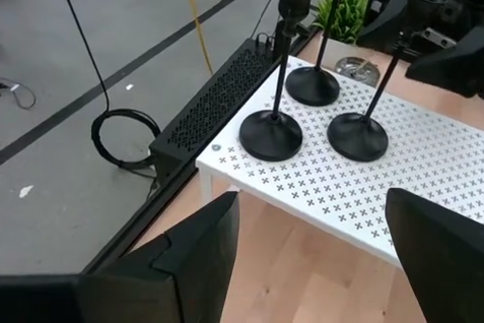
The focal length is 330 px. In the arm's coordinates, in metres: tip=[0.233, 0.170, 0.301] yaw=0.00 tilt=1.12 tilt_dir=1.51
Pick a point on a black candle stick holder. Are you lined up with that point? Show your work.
Black candle stick holder: at (271, 130)
Spot straight below the gripper: below the picture
Offset right in the picture ≈ -0.004 m
Offset up in the picture ≈ 0.181 m
Picture right, in the arm's axes = (cos(yaw), sin(yaw)) = (cos(0.00), sin(0.00)) = (1.000, 0.000)
Picture up, in the arm's axes = (-sin(yaw), cos(yaw)) = (0.000, 1.000)
Move = offset right × picture right + offset up × picture up = -0.004 × (1.000, 0.000) + 0.181 × (0.000, 1.000) = (-0.004, 0.181) m
Target = tip + move = (0.233, 0.170) + (-0.004, 0.181) = (0.229, 0.351) m
Length of the move = √((-0.004)² + 0.181²) = 0.181 m
Lined up (within 0.02 m)? 0.181 ≥ 0.02, so no
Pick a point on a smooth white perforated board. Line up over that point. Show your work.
Smooth white perforated board: at (446, 160)
Spot straight below the gripper: below the picture
Offset right in the picture ≈ 0.194 m
Offset up in the picture ≈ 0.176 m
Picture right, in the arm's axes = (cos(yaw), sin(yaw)) = (cos(0.00), sin(0.00)) = (1.000, 0.000)
Picture up, in the arm's axes = (-sin(yaw), cos(yaw)) = (0.000, 1.000)
Move = offset right × picture right + offset up × picture up = 0.194 × (1.000, 0.000) + 0.176 × (0.000, 1.000) = (0.194, 0.176) m
Target = tip + move = (0.233, 0.170) + (0.194, 0.176) = (0.427, 0.346) m
Length of the move = √(0.194² + 0.176²) = 0.262 m
Lined up before moving (within 0.02 m)? 0.262 ≥ 0.02, so no
